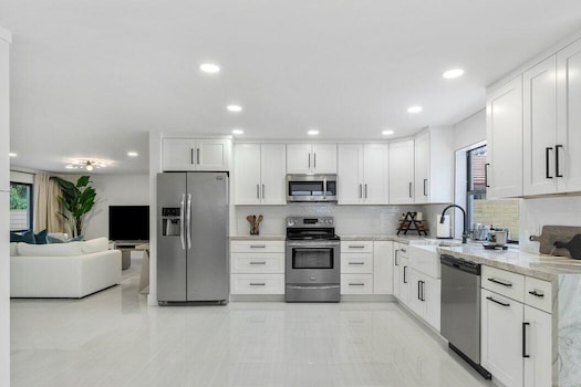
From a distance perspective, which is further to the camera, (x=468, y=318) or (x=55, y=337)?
(x=55, y=337)

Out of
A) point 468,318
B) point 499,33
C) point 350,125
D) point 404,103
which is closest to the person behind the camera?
point 499,33

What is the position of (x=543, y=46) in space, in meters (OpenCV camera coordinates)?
(1.66, -0.96, 2.41)

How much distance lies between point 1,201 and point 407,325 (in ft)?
12.0

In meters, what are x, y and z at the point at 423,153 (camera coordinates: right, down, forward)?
(1.76, -0.53, 4.89)

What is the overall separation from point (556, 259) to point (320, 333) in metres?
2.18

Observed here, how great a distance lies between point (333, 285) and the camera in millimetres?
5012

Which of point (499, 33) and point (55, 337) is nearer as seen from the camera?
point (499, 33)

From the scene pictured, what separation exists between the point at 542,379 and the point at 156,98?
3.68 m

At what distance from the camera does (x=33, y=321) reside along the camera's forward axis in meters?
4.30

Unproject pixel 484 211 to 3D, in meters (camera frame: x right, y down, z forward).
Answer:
(2.20, 0.21, 4.14)

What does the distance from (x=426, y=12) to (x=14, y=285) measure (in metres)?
6.10

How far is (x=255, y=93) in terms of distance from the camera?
3.45 m

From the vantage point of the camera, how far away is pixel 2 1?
2082 mm

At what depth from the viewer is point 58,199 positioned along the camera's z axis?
9.49 meters

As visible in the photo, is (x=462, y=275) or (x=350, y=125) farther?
(x=350, y=125)

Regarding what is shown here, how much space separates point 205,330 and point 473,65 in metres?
3.45

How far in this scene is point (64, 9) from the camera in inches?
83.8

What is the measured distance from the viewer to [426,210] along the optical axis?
18.0 ft

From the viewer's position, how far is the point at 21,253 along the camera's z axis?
215 inches

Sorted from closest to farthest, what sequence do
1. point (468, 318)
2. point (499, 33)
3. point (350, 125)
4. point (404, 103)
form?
point (499, 33)
point (468, 318)
point (404, 103)
point (350, 125)

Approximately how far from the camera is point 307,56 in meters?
2.64

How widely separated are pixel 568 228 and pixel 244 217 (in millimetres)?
4165
